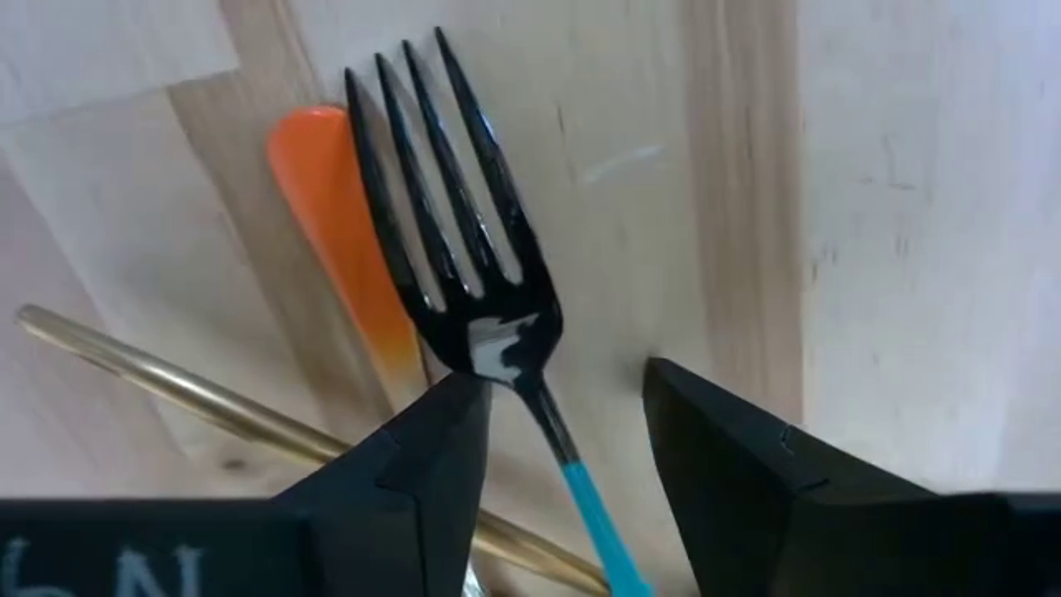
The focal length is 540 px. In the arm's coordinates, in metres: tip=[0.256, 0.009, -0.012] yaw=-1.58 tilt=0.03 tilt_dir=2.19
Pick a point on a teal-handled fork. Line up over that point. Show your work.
Teal-handled fork: at (531, 319)
Spot straight below the gripper: (580, 385)
Error right in the picture ≈ -0.010 m
Error up in the picture ≈ 0.018 m
Picture right, in the arm's axes = (cos(yaw), sin(yaw)) = (cos(-1.58), sin(-1.58)) = (-0.009, -1.000)
Picture up, in the arm's axes = (-sin(yaw), cos(yaw)) = (1.000, -0.009)
Move = error right * picture right + error up * picture up = -0.010 * (-0.009, -1.000) + 0.018 * (1.000, -0.009) = (0.018, 0.010) m
Goal = tip + move = (0.256, 0.009) + (0.018, 0.010) = (0.274, 0.019) m
Distance to move = sqrt(0.018^2 + 0.010^2) = 0.021 m
Already lined up (within 0.02 m)? 0.021 >= 0.02, so no
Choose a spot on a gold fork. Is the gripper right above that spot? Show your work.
Gold fork: at (183, 390)
Spot straight below the gripper: (580, 385)
Error right in the picture ≈ -0.079 m
Error up in the picture ≈ 0.000 m
Picture right, in the arm's axes = (cos(yaw), sin(yaw)) = (cos(-1.58), sin(-1.58)) = (-0.009, -1.000)
Picture up, in the arm's axes = (-sin(yaw), cos(yaw)) = (1.000, -0.009)
Move = error right * picture right + error up * picture up = -0.079 * (-0.009, -1.000) + 0.000 * (1.000, -0.009) = (0.001, 0.079) m
Goal = tip + move = (0.256, 0.009) + (0.001, 0.079) = (0.257, 0.088) m
Distance to move = sqrt(0.001^2 + 0.079^2) = 0.079 m
Lined up (within 0.02 m)? 0.079 >= 0.02, so no
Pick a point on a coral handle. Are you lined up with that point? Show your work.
Coral handle: at (347, 232)
Spot straight below the gripper: (580, 385)
Error right in the picture ≈ -0.041 m
Error up in the picture ≈ 0.033 m
Picture right, in the arm's axes = (cos(yaw), sin(yaw)) = (cos(-1.58), sin(-1.58)) = (-0.009, -1.000)
Picture up, in the arm's axes = (-sin(yaw), cos(yaw)) = (1.000, -0.009)
Move = error right * picture right + error up * picture up = -0.041 * (-0.009, -1.000) + 0.033 * (1.000, -0.009) = (0.033, 0.041) m
Goal = tip + move = (0.256, 0.009) + (0.033, 0.041) = (0.289, 0.050) m
Distance to move = sqrt(0.033^2 + 0.041^2) = 0.053 m
Lined up (within 0.02 m)? 0.053 >= 0.02, so no
